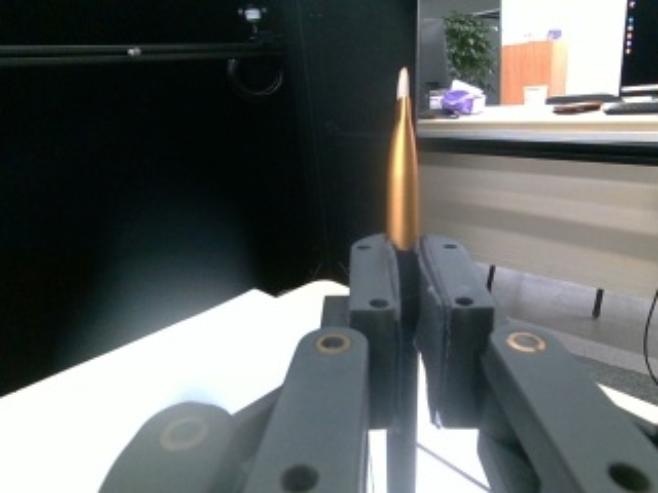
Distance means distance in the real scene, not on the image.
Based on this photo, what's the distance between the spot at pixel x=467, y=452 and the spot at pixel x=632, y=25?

156 centimetres

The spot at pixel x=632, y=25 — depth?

130 centimetres

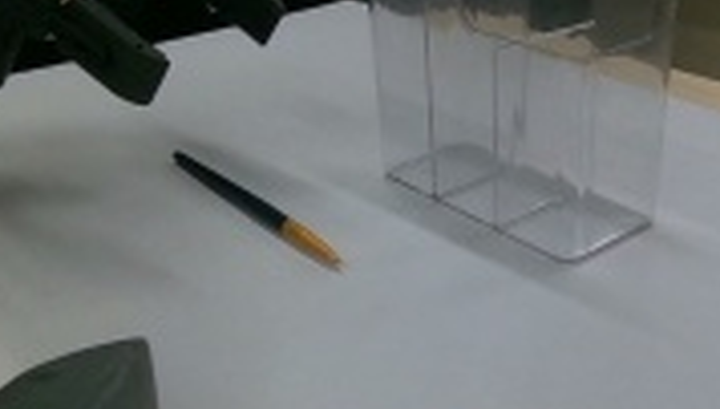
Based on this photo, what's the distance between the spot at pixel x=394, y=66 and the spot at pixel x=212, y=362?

16 centimetres

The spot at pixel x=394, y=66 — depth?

40 centimetres

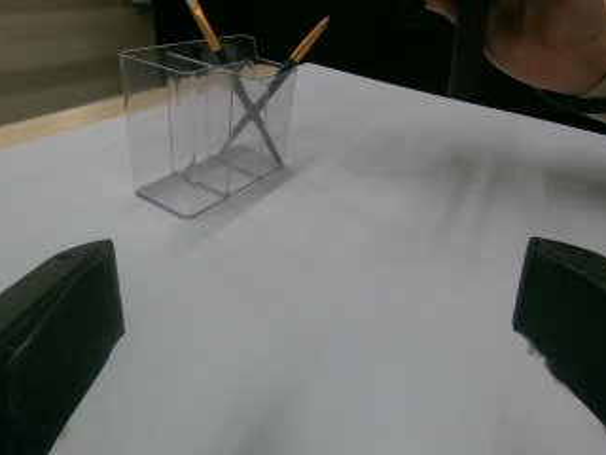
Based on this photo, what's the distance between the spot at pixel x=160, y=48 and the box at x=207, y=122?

7 centimetres

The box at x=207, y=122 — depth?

26 centimetres

